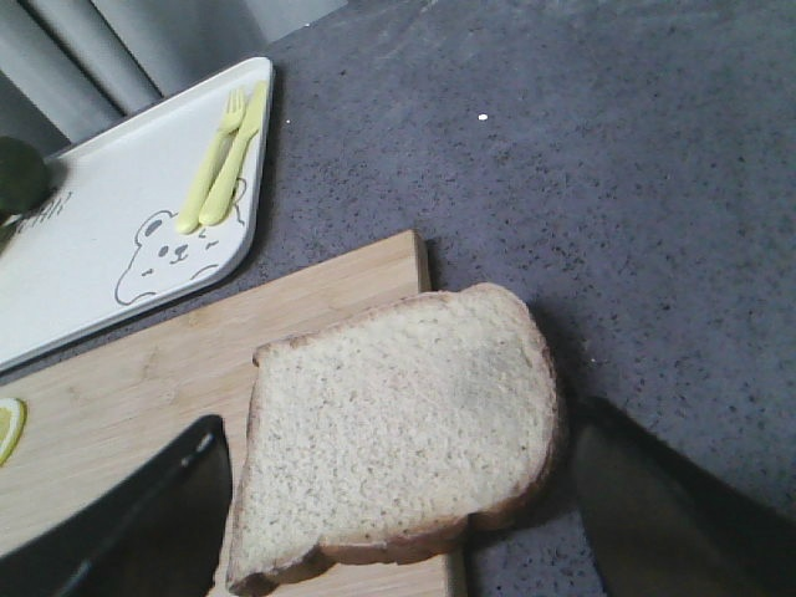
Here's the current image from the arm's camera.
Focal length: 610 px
Query: Fingertips: closer than 23 cm to the bread at (404, 422)?
Result: Yes
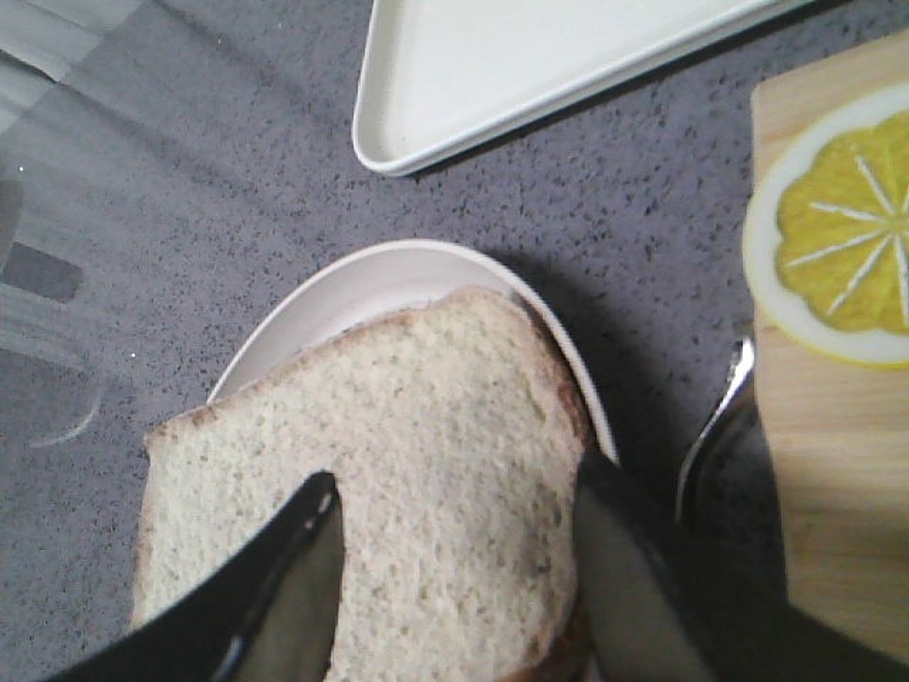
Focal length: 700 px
Query: Fingertips: closer than 20 cm to the plate at (387, 277)?
Result: Yes
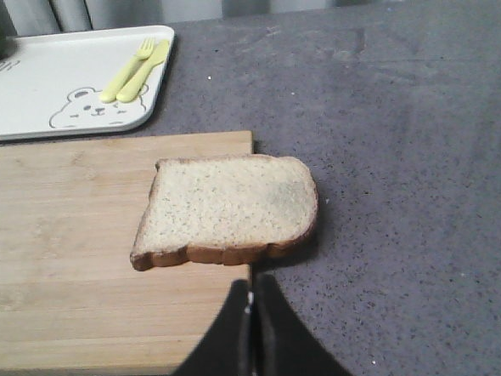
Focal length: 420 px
Query: Fingertips: closer than 30 cm to the bread at (228, 210)?
Result: Yes
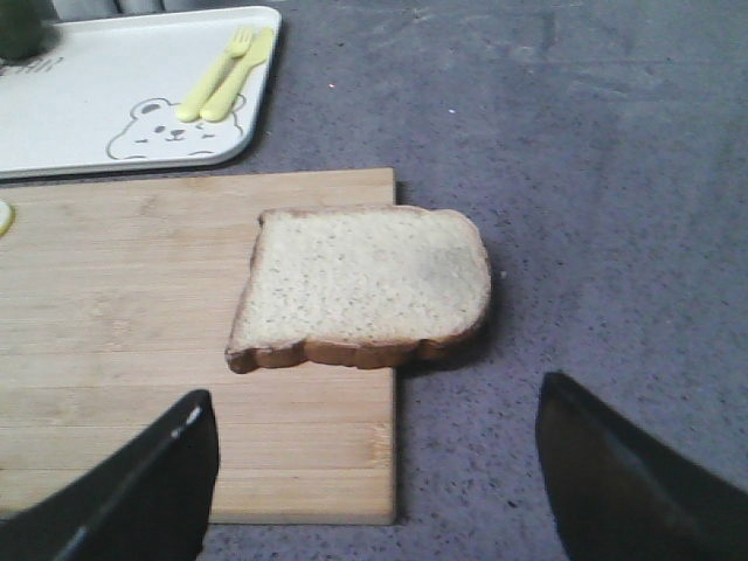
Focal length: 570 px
Query: Fingertips: closer than 10 cm to the bread at (372, 285)?
Result: No
